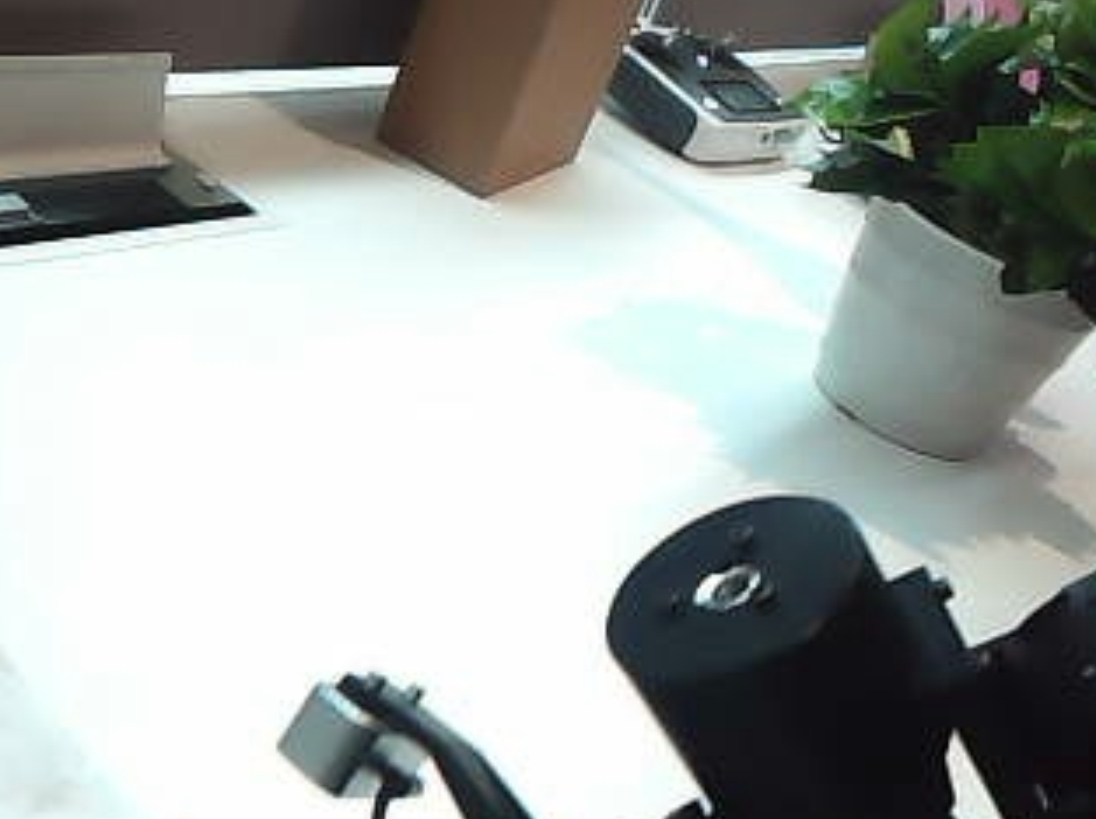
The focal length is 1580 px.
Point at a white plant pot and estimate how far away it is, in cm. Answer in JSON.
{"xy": [933, 355], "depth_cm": 93.7}
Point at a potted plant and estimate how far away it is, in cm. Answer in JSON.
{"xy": [1066, 173], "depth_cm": 82.8}
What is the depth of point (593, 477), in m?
0.819
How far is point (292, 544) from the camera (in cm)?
68.0
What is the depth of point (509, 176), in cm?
111.2
